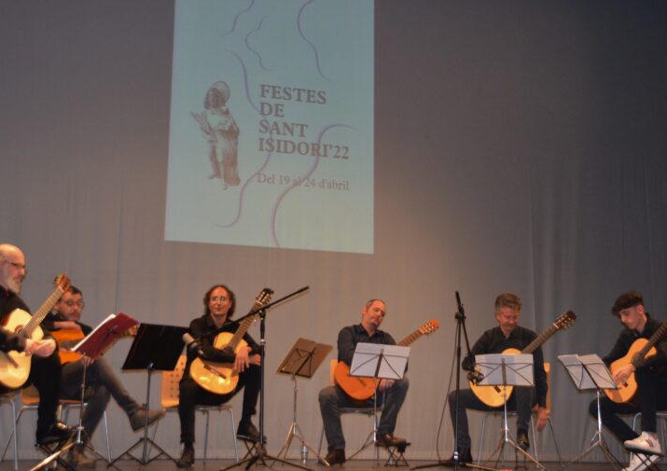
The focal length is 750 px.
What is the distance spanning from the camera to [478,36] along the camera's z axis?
774cm

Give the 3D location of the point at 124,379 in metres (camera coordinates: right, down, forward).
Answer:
(-1.71, 1.17, 6.14)

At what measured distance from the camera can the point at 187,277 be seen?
21.1 feet

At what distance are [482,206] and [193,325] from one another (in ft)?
10.8

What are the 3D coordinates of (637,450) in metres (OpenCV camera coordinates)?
(2.03, 1.43, 5.04)

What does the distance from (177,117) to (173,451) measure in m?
2.84

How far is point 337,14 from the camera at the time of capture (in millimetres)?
7219

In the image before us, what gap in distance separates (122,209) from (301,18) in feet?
8.09

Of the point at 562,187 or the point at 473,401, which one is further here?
the point at 562,187

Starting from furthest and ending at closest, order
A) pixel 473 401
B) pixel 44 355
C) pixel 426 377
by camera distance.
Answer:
pixel 426 377
pixel 473 401
pixel 44 355

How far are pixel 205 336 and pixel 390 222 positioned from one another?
9.27 ft

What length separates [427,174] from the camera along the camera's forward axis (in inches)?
290

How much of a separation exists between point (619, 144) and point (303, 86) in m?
3.48

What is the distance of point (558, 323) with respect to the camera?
5.64 metres

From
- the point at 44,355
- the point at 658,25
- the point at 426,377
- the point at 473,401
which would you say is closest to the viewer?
the point at 44,355

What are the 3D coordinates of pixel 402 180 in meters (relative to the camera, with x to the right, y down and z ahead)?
(0.67, -0.53, 7.28)

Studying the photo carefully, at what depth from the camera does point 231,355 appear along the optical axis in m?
5.33

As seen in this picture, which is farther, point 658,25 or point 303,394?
point 658,25

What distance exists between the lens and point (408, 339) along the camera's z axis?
6060 mm

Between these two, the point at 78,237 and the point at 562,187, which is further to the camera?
the point at 562,187

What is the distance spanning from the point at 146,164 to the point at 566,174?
4.22 m

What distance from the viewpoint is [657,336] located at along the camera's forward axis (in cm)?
527

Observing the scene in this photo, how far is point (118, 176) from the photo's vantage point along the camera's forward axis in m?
6.37
